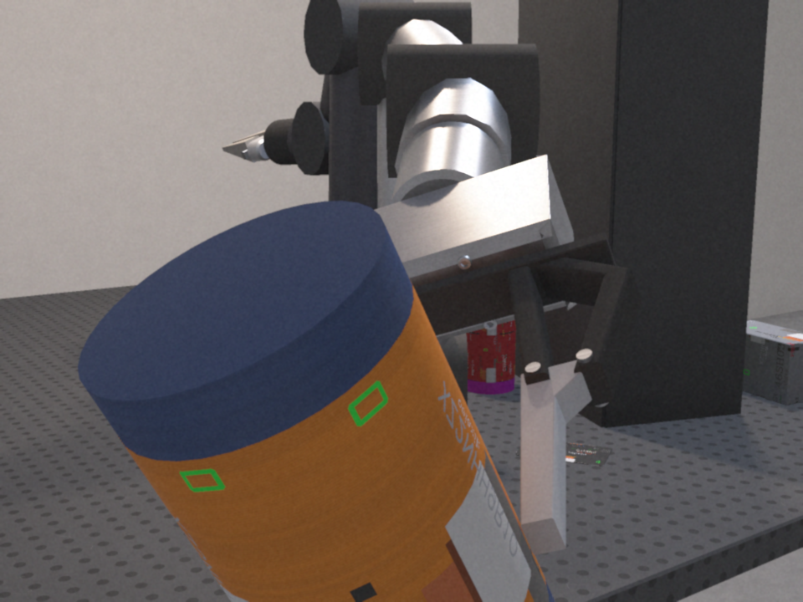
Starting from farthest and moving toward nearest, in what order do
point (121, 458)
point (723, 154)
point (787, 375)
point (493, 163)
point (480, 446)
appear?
point (787, 375) > point (723, 154) > point (121, 458) > point (493, 163) > point (480, 446)

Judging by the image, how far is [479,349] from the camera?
1.145 metres

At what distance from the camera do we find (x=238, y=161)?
11.260 ft

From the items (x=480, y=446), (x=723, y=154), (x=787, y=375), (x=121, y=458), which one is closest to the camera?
(x=480, y=446)

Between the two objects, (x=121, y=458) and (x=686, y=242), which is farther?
(x=686, y=242)

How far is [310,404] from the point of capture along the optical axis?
0.174 m

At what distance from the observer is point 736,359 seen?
1062 millimetres

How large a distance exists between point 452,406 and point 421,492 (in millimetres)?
20

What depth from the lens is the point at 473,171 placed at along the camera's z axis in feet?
1.287

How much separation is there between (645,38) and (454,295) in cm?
71.3

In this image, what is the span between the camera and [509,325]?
1146 millimetres

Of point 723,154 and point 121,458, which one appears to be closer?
point 121,458

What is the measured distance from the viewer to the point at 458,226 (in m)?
0.350

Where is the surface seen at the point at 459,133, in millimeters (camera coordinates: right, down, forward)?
(25, -73, 420)

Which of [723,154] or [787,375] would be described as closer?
[723,154]

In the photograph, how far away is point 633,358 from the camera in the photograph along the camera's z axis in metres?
1.023

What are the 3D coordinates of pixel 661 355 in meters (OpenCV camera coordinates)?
(0.278, 0.059, 1.033)

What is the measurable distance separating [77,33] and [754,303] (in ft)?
12.268

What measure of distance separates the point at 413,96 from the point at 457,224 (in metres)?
0.141

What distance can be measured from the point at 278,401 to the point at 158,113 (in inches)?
127.57

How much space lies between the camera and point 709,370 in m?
1.055

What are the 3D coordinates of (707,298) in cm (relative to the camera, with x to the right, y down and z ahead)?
(32.9, -0.3, 103.7)

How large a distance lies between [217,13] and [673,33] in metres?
2.604
